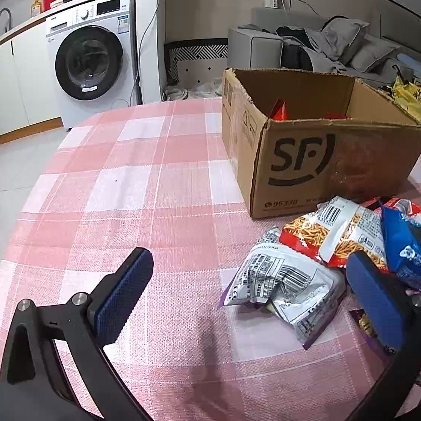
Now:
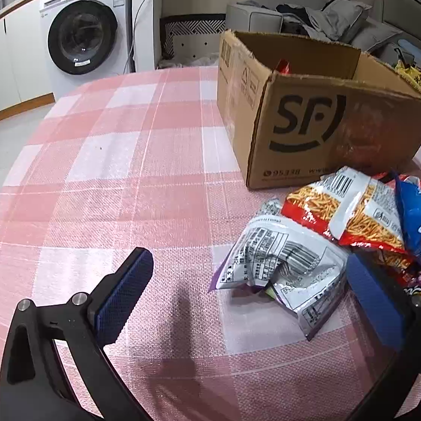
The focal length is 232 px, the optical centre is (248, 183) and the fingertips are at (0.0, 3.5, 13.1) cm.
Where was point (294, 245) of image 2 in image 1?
[289, 268]
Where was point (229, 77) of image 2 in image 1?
[232, 114]
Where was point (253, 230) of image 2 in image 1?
[254, 256]
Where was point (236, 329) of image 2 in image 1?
[242, 340]
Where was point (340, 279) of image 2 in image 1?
[330, 295]
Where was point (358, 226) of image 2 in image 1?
[345, 250]
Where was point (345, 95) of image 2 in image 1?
[334, 133]
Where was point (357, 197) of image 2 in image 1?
[344, 225]
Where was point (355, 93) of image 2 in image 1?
[344, 130]
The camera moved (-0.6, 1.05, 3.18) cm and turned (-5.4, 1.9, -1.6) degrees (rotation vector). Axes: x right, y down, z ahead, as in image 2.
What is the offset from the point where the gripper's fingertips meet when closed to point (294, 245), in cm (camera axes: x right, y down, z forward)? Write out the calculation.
Same point in image 1: (289, 268)
Lens distortion: too large to triangulate
Estimated depth ≈ 16.0 cm
Right of the camera ≈ 3.3 cm
Down from the camera ≈ 4.5 cm
Offset = (right, down, depth) − fingertips = (3.3, 4.5, 16.0) − (0.0, 3.5, 13.1) = (3.3, 1.0, 2.9) cm
Is that point where the fingertips would close? no
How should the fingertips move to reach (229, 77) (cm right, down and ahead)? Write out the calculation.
Same point in image 1: (232, 114)
Lens distortion: too large to triangulate
Estimated depth ≈ 27.7 cm
Right of the camera ≈ -2.4 cm
Down from the camera ≈ -13.7 cm
Offset = (right, down, depth) − fingertips = (-2.4, -13.7, 27.7) − (0.0, 3.5, 13.1) = (-2.4, -17.2, 14.6) cm
Is that point where the fingertips would close? no
